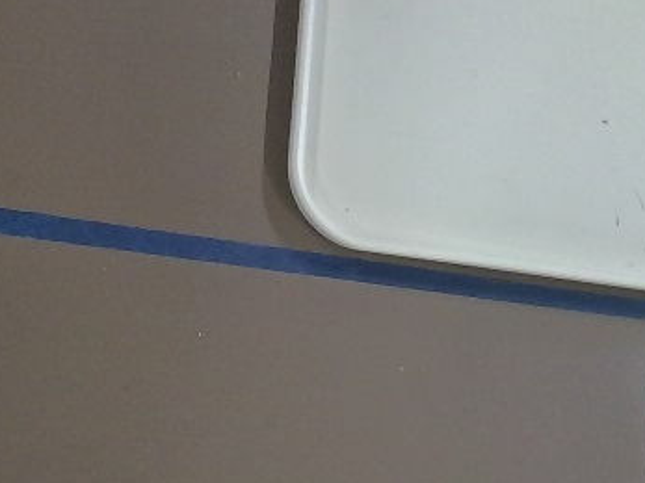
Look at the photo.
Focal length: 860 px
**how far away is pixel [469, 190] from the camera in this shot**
39.2 cm

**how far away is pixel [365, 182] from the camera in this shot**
37.2 cm

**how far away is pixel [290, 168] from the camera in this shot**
35.7 cm

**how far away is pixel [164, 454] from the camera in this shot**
32.3 cm

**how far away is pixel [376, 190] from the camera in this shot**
37.4 cm

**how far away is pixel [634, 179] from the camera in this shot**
42.8 cm

